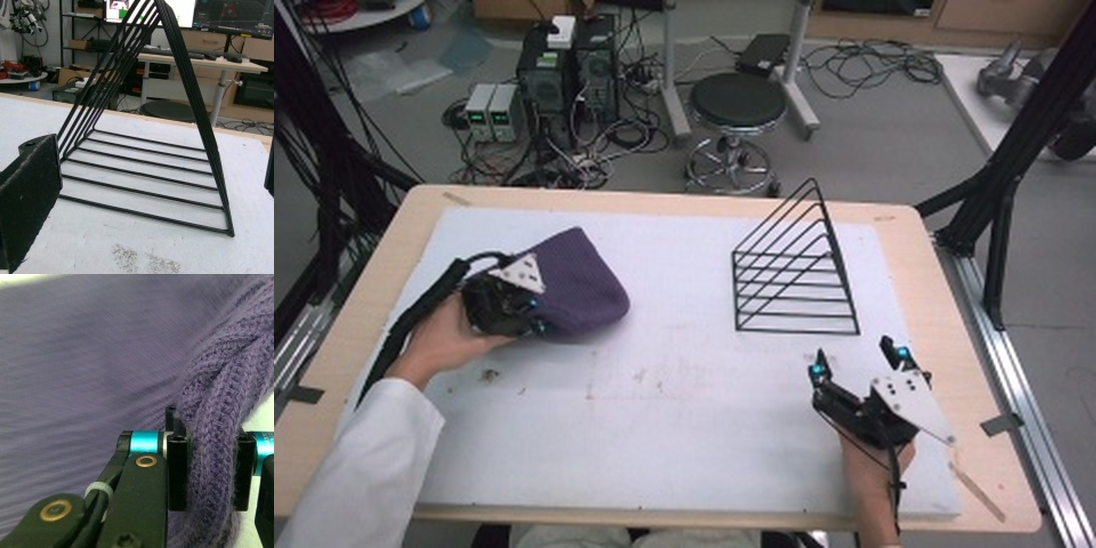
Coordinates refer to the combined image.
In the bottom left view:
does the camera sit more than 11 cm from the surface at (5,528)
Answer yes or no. Yes
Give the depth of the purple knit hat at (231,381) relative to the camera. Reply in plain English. The purple knit hat at (231,381) has a depth from the camera of 0.083 m.
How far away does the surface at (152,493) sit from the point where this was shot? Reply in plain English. Measured from the camera, the surface at (152,493) is 0.061 m away.
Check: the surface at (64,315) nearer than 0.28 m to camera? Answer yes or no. Yes
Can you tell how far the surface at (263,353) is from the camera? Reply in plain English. In this image, the depth of the surface at (263,353) is roughly 0.081 m.
